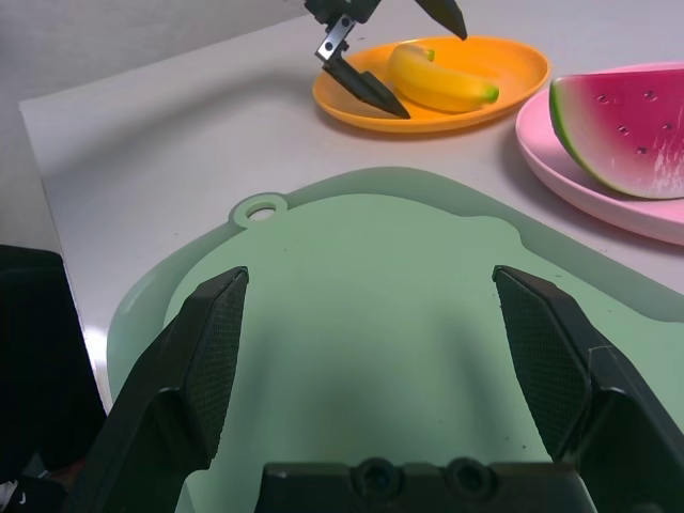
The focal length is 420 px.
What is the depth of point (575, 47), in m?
0.392
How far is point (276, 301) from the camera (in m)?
0.212
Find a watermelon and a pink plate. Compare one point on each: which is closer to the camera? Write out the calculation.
Watermelon: pixel (618, 122), depth ~ 22.2 cm
Pink plate: pixel (637, 219), depth ~ 19.2 cm
Compare the depths: 19.2 < 22.2
Closer: pink plate
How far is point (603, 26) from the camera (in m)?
0.416
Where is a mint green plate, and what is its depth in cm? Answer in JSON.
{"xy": [374, 346], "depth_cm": 18.1}
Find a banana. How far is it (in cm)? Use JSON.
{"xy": [429, 84], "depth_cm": 33.3}
